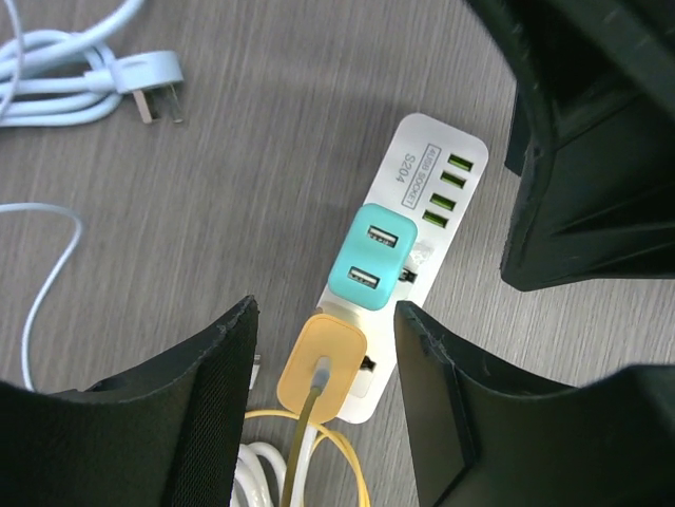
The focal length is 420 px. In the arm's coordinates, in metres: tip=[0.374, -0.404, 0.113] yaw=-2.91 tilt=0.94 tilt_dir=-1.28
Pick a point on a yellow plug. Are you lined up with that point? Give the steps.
Yellow plug: pixel (321, 355)
Going straight down, the gripper lands at: (339, 299)
Gap right in the picture: about -0.005 m
Gap up in the picture: about -0.021 m
Picture right, in the arm's axes = (cos(yaw), sin(yaw)) = (cos(-2.91), sin(-2.91)) = (-0.973, -0.230)
Picture up, in the arm's axes = (-sin(yaw), cos(yaw)) = (0.230, -0.973)
Move = gap right * picture right + gap up * picture up = -0.005 * (-0.973, -0.230) + (-0.021) * (0.230, -0.973) = (0.000, 0.022) m
Target = tip + move = (0.374, -0.404) + (0.000, 0.022) = (0.374, -0.382) m
Distance to move = sqrt(0.000^2 + 0.022^2) = 0.022 m
Lined up (within 0.02 m)? 0.022 >= 0.02, so no
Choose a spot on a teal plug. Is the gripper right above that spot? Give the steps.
Teal plug: pixel (369, 264)
Going straight down, the gripper lands at: (339, 299)
Gap right in the picture: about 0.014 m
Gap up in the picture: about 0.015 m
Picture right, in the arm's axes = (cos(yaw), sin(yaw)) = (cos(-2.91), sin(-2.91)) = (-0.973, -0.230)
Picture up, in the arm's axes = (-sin(yaw), cos(yaw)) = (0.230, -0.973)
Move = gap right * picture right + gap up * picture up = 0.014 * (-0.973, -0.230) + 0.015 * (0.230, -0.973) = (-0.010, -0.018) m
Target = tip + move = (0.374, -0.404) + (-0.010, -0.018) = (0.364, -0.422) m
Distance to move = sqrt((-0.010)^2 + (-0.018)^2) = 0.021 m
Lined up (within 0.02 m)? 0.021 >= 0.02, so no
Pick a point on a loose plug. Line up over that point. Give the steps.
Loose plug: pixel (142, 85)
Going straight down, the gripper lands at: (339, 299)
Gap right in the picture: about -0.104 m
Gap up in the picture: about 0.113 m
Picture right, in the arm's axes = (cos(yaw), sin(yaw)) = (cos(-2.91), sin(-2.91)) = (-0.973, -0.230)
Picture up, in the arm's axes = (-sin(yaw), cos(yaw)) = (0.230, -0.973)
Move = gap right * picture right + gap up * picture up = -0.104 * (-0.973, -0.230) + 0.113 * (0.230, -0.973) = (0.127, -0.086) m
Target = tip + move = (0.374, -0.404) + (0.127, -0.086) = (0.501, -0.490) m
Distance to move = sqrt(0.127^2 + (-0.086)^2) = 0.153 m
Lined up already (within 0.02 m)? 0.153 >= 0.02, so no
